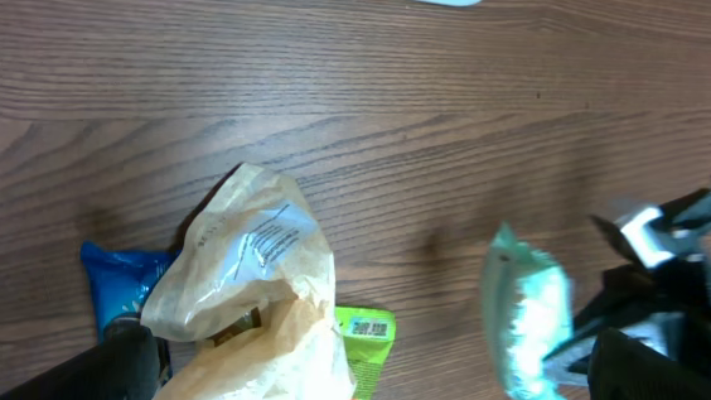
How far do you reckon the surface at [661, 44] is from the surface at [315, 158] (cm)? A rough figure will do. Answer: 43 centimetres
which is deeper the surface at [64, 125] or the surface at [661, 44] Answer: the surface at [661, 44]
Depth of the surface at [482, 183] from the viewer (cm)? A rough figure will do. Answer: 38 centimetres
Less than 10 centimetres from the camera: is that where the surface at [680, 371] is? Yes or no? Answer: yes
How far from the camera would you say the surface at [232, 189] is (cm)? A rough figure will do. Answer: 30 centimetres
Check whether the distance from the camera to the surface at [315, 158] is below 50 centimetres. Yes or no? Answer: yes
